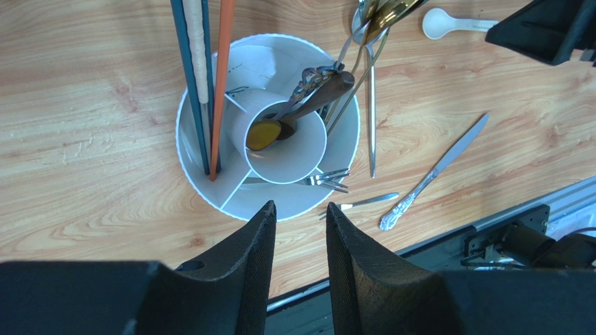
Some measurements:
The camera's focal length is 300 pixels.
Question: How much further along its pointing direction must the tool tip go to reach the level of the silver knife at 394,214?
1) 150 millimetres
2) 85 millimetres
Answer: 1) 150 millimetres

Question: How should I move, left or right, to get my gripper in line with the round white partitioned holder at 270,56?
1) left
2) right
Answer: 1) left

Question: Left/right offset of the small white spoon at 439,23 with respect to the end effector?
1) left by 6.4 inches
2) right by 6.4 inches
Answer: 2) right by 6.4 inches

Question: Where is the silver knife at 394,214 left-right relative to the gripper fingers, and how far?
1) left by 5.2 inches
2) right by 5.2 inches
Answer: 2) right by 5.2 inches

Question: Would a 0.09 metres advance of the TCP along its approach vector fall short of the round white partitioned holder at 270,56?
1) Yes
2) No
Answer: 1) Yes

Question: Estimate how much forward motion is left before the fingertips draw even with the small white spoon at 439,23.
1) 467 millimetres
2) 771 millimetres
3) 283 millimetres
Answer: 3) 283 millimetres

